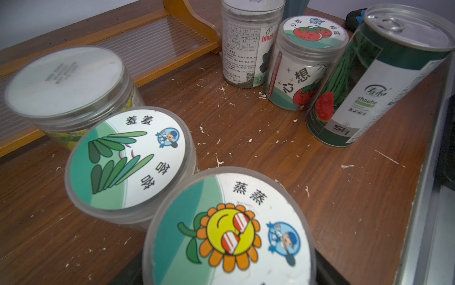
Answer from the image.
Operator: For this image, determine the depth of the tomato jar at pixel (311, 40).
Robot: 0.189 m.
Operator: In the real world, how wide is the tomato jar at pixel (311, 40)?
Robot: 0.072 m.
